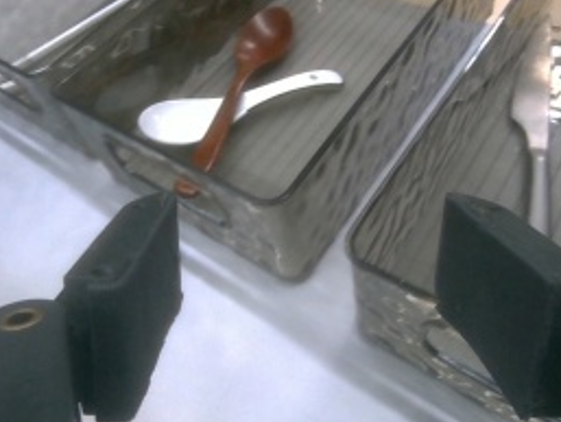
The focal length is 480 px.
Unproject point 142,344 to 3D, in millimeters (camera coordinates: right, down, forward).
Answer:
(-22, 21, 75)

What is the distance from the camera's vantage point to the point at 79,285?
0.067m

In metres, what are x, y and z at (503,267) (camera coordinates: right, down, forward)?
(0.037, 0.009, 0.080)

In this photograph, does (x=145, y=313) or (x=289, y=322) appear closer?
(x=145, y=313)

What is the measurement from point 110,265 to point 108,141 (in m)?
0.191

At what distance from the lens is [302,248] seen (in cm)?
22.3

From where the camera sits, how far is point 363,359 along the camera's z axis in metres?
0.222

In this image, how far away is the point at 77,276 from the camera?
0.068 m

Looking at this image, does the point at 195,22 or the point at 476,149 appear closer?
the point at 476,149

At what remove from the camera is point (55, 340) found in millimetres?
61

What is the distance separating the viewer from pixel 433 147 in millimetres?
211

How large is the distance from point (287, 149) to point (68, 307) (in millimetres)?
237

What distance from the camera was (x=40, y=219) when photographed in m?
0.297

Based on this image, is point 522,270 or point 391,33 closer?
point 522,270

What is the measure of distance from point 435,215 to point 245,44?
0.177 m

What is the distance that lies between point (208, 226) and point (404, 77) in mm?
127

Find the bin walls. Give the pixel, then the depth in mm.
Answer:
(415,147), 190 mm

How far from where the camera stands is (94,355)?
0.223ft
